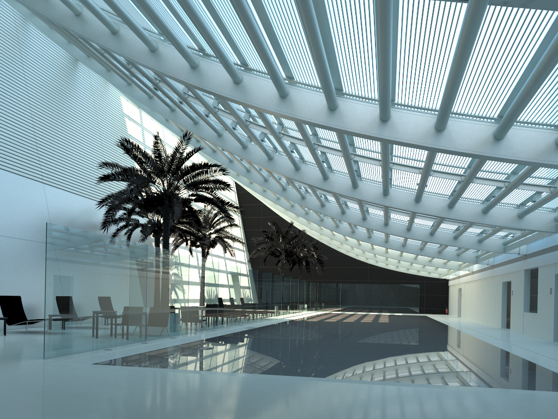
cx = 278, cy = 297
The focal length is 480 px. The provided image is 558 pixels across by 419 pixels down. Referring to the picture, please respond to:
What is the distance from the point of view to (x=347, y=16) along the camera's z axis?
20.1ft

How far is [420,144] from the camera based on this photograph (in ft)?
27.0

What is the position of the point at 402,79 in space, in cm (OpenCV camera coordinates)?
(195, -342, 746)

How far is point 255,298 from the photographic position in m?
23.8

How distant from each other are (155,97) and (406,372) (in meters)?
12.7

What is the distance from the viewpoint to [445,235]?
19.7 meters

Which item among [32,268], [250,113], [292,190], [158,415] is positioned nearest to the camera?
[158,415]

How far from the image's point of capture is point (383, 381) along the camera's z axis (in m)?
7.78

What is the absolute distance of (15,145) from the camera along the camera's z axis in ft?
59.3

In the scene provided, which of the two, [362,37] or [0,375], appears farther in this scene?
[0,375]

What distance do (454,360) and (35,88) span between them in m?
19.8

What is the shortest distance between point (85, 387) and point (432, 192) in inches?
447

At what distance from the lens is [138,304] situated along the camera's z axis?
12.6m

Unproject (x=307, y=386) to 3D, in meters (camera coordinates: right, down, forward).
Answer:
(0.42, 1.30, 6.97)

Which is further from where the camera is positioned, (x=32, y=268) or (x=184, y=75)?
(x=32, y=268)

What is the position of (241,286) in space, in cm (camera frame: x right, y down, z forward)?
(-169, -54, 2149)

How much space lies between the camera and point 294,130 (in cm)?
1204

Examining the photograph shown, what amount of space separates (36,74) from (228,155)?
28.5 feet

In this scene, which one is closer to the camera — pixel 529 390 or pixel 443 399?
pixel 443 399

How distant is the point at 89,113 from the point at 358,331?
672 inches

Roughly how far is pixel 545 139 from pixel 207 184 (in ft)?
37.1

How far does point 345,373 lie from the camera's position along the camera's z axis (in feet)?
28.0

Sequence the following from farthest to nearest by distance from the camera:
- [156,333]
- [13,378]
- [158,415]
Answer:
[156,333], [13,378], [158,415]
